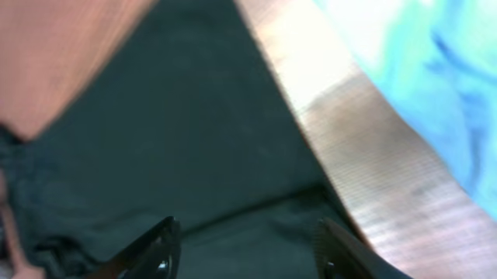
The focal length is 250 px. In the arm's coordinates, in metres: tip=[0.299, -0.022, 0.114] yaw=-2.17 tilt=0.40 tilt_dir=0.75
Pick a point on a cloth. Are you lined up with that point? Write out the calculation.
Cloth: pixel (422, 42)
Spot straight below the gripper: (306, 134)
Offset right in the image ≈ 0.061 m
Offset up in the image ≈ 0.069 m
Image right, in the arm's axes = (cos(yaw), sin(yaw)) = (cos(-2.17), sin(-2.17)) = (-0.564, -0.826)
Image up, in the arm's axes = (-sin(yaw), cos(yaw)) = (0.826, -0.564)
Move = offset right × image right + offset up × image up = 0.061 × (-0.564, -0.826) + 0.069 × (0.826, -0.564) = (0.023, -0.089) m
Target = tip + move = (0.299, -0.022) + (0.023, -0.089) = (0.322, -0.111) m
Distance to move = √(0.023² + (-0.089)²) = 0.092 m
Lined up (within 0.02 m)? 0.092 ≥ 0.02, so no
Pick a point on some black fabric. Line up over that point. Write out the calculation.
Black fabric: pixel (175, 143)
Spot straight below the gripper: (306, 134)
Offset right in the image ≈ -0.134 m
Offset up in the image ≈ -0.029 m
Image right, in the arm's axes = (cos(yaw), sin(yaw)) = (cos(-2.17), sin(-2.17)) = (-0.564, -0.826)
Image up, in the arm's axes = (-sin(yaw), cos(yaw)) = (0.826, -0.564)
Move = offset right × image right + offset up × image up = -0.134 × (-0.564, -0.826) + (-0.029) × (0.826, -0.564) = (0.052, 0.127) m
Target = tip + move = (0.299, -0.022) + (0.052, 0.127) = (0.351, 0.105) m
Distance to move = √(0.052² + 0.127²) = 0.137 m
Lined up before moving (within 0.02 m)? 0.137 ≥ 0.02, so no
